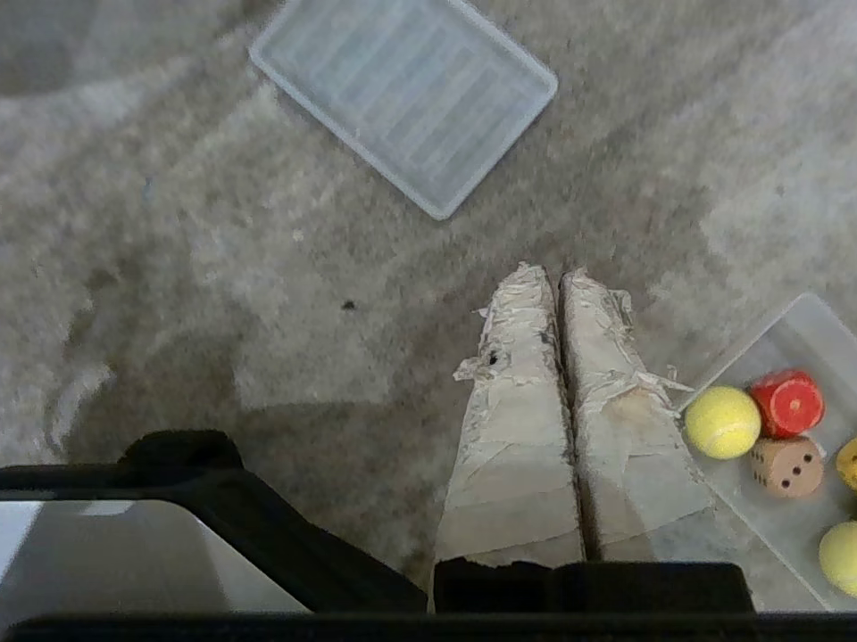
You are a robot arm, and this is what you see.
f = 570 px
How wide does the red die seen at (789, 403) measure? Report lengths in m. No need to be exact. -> about 0.05 metres
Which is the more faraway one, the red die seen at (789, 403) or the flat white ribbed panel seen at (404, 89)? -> the flat white ribbed panel
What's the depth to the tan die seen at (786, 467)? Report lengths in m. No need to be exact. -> about 0.50 metres
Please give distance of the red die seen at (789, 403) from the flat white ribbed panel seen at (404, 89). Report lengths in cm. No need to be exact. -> about 47 centimetres
